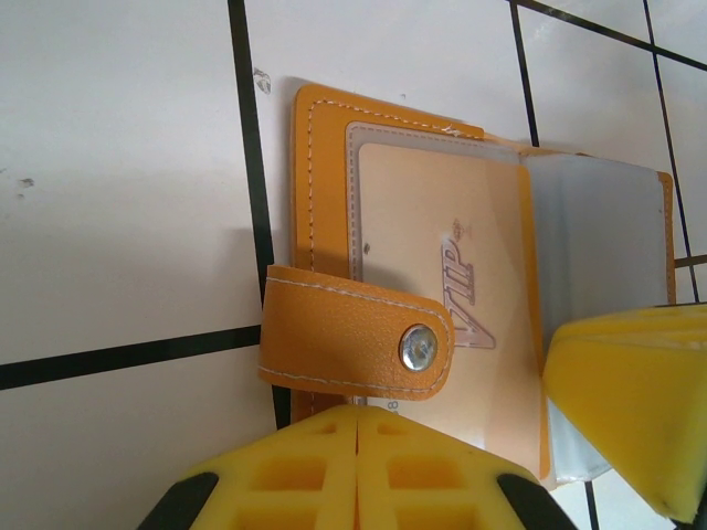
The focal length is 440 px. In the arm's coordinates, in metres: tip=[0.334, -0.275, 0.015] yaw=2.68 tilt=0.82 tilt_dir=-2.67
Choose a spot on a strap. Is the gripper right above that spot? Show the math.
Strap: at (335, 330)
Going straight down, the gripper lands at: (344, 422)
Error right in the picture ≈ -0.013 m
Error up in the picture ≈ 0.020 m
Picture right, in the arm's axes = (cos(yaw), sin(yaw)) = (cos(2.68), sin(2.68)) = (-0.895, 0.445)
Picture up, in the arm's axes = (-sin(yaw), cos(yaw)) = (-0.445, -0.895)
Move = error right * picture right + error up * picture up = -0.013 * (-0.895, 0.445) + 0.020 * (-0.445, -0.895) = (0.003, -0.024) m
New position = tip + move = (0.334, -0.275) + (0.003, -0.024) = (0.337, -0.299) m
Distance to move = sqrt(0.003^2 + (-0.024)^2) = 0.024 m
Lined up (within 0.02 m)? 0.024 >= 0.02, so no
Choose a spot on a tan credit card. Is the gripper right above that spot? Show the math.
Tan credit card: at (443, 220)
Going straight down, the gripper lands at: (344, 422)
Error right in the picture ≈ 0.022 m
Error up in the picture ≈ 0.048 m
Picture right, in the arm's axes = (cos(yaw), sin(yaw)) = (cos(2.68), sin(2.68)) = (-0.895, 0.445)
Picture up, in the arm's axes = (-sin(yaw), cos(yaw)) = (-0.445, -0.895)
Move = error right * picture right + error up * picture up = 0.022 * (-0.895, 0.445) + 0.048 * (-0.445, -0.895) = (-0.041, -0.033) m
New position = tip + move = (0.334, -0.275) + (-0.041, -0.033) = (0.293, -0.308) m
Distance to move = sqrt((-0.041)^2 + (-0.033)^2) = 0.053 m
Lined up (within 0.02 m)? 0.053 >= 0.02, so no
